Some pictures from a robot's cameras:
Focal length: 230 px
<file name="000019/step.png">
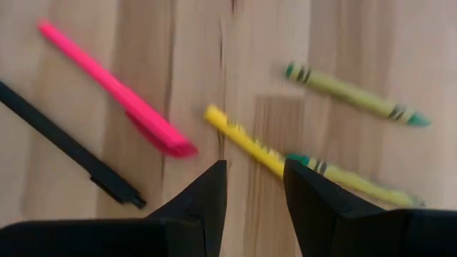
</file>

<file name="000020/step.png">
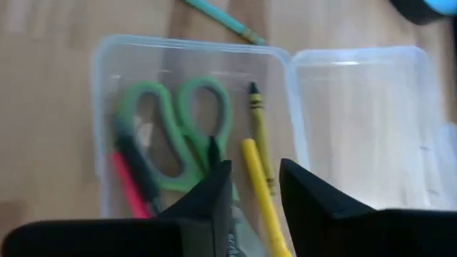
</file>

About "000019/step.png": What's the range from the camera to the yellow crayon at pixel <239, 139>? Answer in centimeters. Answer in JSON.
{"value_cm": 14.5}
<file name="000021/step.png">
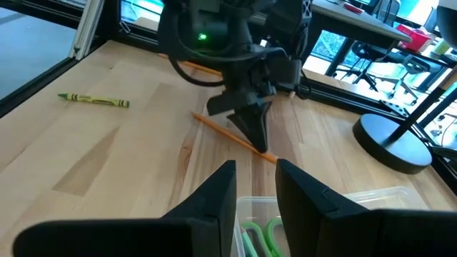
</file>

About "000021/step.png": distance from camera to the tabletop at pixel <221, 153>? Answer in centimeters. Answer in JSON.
{"value_cm": 33.3}
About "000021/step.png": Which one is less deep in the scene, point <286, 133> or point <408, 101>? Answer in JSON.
{"value": "point <286, 133>"}
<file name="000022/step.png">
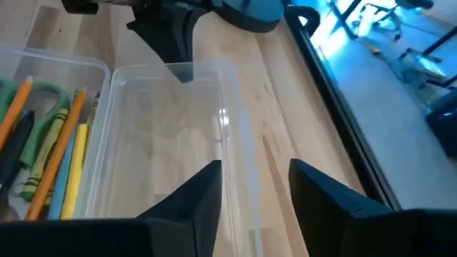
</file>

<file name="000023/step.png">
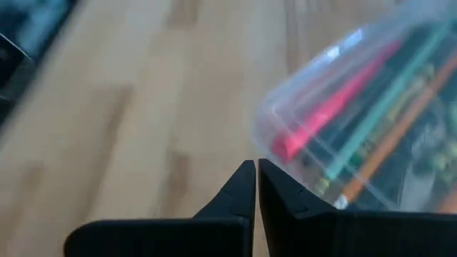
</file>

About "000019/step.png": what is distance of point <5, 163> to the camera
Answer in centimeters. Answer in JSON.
{"value_cm": 15.9}
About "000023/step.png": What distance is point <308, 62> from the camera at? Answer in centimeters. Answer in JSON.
{"value_cm": 18.8}
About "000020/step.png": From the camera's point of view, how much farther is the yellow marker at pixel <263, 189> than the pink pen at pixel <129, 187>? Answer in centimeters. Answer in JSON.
{"value_cm": 2.4}
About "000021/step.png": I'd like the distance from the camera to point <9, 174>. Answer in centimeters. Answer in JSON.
{"value_cm": 22.4}
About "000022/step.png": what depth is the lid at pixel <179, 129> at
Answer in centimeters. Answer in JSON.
{"value_cm": 26.1}
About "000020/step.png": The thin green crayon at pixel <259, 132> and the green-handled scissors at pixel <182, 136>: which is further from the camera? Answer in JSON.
{"value": "thin green crayon"}
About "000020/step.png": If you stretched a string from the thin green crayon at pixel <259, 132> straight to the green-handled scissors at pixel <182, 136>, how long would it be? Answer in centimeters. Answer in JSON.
{"value_cm": 5.9}
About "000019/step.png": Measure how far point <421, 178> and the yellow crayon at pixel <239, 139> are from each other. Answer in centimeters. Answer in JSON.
{"value_cm": 11.5}
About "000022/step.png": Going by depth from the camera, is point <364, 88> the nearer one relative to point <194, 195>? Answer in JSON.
{"value": false}
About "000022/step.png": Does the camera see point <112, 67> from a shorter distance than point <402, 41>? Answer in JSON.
{"value": true}
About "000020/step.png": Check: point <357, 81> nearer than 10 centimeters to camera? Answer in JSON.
{"value": false}
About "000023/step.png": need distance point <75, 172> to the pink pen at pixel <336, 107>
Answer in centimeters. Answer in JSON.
{"value_cm": 18.2}
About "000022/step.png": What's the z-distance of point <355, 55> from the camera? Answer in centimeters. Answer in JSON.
{"value_cm": 260.3}
